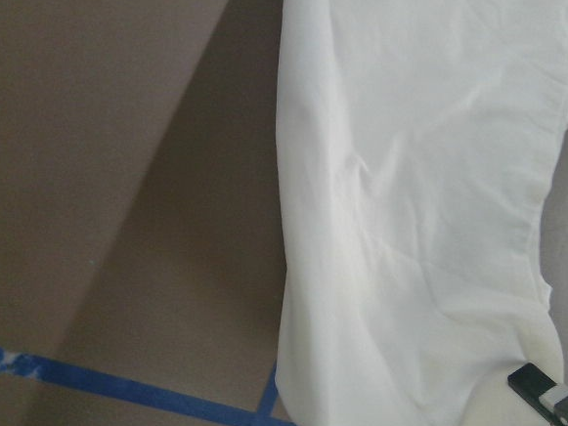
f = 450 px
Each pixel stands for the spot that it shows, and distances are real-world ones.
Prompt: Can you measure the spot at pixel column 556, row 9 to the spot at pixel column 104, row 235?
Response: 447 mm

Prompt: Less than 700 mm between the lens and the spot at pixel column 467, row 95? Return a boolean.
Response: True

Prompt: Camera distance of the spot at pixel column 51, row 292?
Response: 209 mm

Prompt: The spot at pixel column 556, row 9 is further than the spot at pixel column 456, row 119 by how much?
Response: 80 mm

Prompt: How far away from the viewer does the spot at pixel column 567, row 9 sit?
Response: 432 mm

Prompt: I'm trying to tell which is farther from the camera, the spot at pixel column 486, row 224 or the spot at pixel column 104, row 235.
Response: The spot at pixel column 486, row 224

